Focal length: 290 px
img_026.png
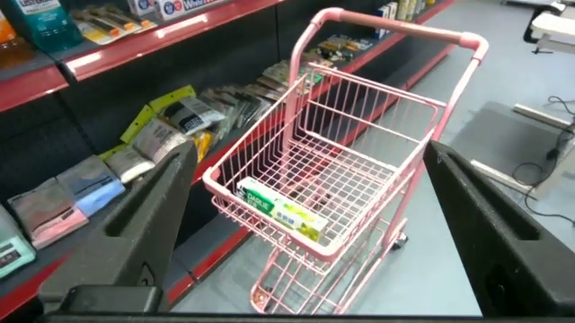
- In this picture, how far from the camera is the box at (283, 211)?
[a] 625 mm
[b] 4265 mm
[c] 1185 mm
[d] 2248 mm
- [a] 625 mm
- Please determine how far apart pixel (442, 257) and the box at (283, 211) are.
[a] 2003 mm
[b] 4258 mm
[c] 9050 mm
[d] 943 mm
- [d] 943 mm
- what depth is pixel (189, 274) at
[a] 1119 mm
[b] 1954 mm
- [a] 1119 mm
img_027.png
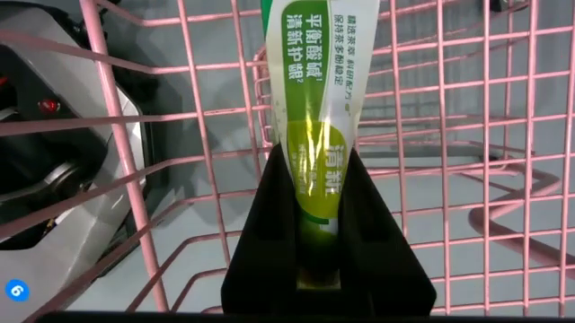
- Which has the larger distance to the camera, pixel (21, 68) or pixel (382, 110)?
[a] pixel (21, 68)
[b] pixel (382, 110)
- [b] pixel (382, 110)
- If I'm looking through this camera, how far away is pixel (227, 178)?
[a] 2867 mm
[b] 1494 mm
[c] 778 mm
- [c] 778 mm
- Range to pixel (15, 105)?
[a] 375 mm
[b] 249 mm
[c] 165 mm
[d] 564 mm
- [d] 564 mm
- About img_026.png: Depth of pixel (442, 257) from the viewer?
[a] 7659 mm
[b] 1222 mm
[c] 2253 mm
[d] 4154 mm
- [b] 1222 mm
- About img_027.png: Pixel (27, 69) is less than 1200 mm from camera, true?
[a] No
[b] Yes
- [b] Yes
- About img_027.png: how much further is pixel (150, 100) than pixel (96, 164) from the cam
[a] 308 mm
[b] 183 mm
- [b] 183 mm
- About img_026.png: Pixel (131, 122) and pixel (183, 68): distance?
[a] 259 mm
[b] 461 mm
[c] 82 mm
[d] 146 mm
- [a] 259 mm
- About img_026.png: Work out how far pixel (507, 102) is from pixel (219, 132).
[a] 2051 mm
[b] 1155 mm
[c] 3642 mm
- [a] 2051 mm
